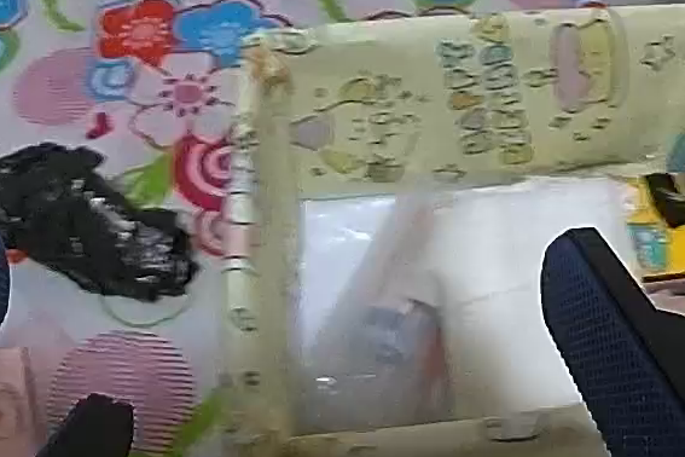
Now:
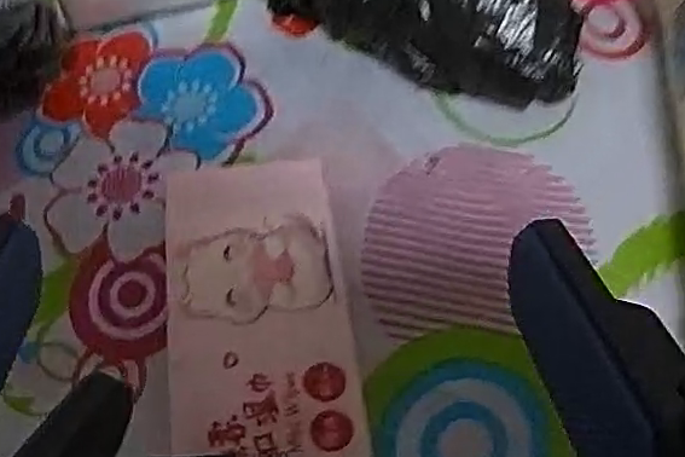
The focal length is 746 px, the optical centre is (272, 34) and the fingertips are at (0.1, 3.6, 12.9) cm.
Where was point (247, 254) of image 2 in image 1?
out of view
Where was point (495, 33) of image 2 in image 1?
[122, 260]
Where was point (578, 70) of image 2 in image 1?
[185, 275]
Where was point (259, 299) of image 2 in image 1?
out of view
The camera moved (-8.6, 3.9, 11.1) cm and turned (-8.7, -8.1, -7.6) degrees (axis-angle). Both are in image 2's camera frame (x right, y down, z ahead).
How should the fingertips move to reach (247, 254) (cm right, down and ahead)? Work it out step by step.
Same point in image 1: out of view, so can't triangulate
Estimated depth ≈ 16.5 cm
Right of the camera = (x − centre x) × depth ÷ focal length = (247 − 272) × 16.5 ÷ 746 = -0.6 cm
Down from the camera = (y − centre y) × depth ÷ focal length = (254 − 34) × 16.5 ÷ 746 = 4.9 cm
From the fingertips = (right, down, depth) − fingertips = (-0.6, 4.9, 16.5) − (0.1, 3.6, 12.9) = (-0.7, 1.3, 3.6) cm
Would the fingertips close on that exact spot? no
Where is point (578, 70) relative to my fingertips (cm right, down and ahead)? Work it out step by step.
Same point in image 1: (185, 275)
Lens distortion: too large to triangulate
Estimated depth ≈ 19.0 cm
Right of the camera ≈ 8.3 cm
Down from the camera ≈ 1.0 cm
From the fingertips = (right, down, depth) − fingertips = (8.3, 1.0, 19.0) − (0.1, 3.6, 12.9) = (8.2, -2.6, 6.1) cm
Would the fingertips close on that exact spot? no
